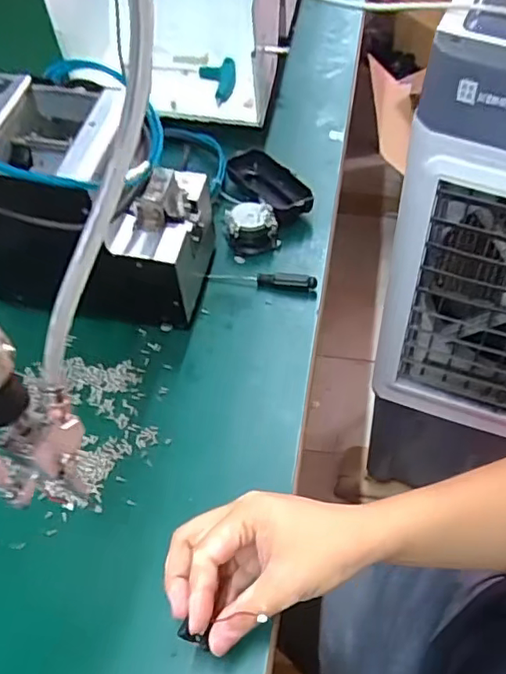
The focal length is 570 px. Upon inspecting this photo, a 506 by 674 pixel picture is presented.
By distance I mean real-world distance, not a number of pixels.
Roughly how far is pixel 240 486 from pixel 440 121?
43.4 cm

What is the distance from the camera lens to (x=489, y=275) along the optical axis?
0.733m

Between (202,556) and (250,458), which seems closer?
(202,556)

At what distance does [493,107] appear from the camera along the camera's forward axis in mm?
621

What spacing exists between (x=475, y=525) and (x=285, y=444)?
18.2 cm

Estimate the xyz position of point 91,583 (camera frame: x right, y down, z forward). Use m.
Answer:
(-0.122, 0.187, 0.427)

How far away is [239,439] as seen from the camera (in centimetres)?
50.5

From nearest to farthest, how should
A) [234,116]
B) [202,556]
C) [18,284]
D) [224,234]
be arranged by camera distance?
[202,556] → [18,284] → [224,234] → [234,116]

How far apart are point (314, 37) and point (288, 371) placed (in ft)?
1.909

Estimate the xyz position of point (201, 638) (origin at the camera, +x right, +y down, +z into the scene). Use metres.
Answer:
(-0.035, 0.193, 0.345)

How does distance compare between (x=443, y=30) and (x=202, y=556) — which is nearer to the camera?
(x=202, y=556)

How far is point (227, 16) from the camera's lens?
83.8 centimetres

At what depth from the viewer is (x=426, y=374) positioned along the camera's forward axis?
89.4 centimetres

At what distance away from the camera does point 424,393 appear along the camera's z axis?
2.975 feet

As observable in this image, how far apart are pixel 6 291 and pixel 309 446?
842 millimetres

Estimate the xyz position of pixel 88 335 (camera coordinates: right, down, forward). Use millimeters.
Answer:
(-149, 6, 584)

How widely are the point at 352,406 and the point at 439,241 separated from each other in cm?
79.1

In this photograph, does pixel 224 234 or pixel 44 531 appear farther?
pixel 224 234

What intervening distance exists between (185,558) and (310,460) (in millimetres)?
936

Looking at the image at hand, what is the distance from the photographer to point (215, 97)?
794 millimetres

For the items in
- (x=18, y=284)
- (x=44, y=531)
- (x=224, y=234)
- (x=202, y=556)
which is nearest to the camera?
(x=202, y=556)

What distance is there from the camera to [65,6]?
0.693m

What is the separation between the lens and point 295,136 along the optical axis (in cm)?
79.5
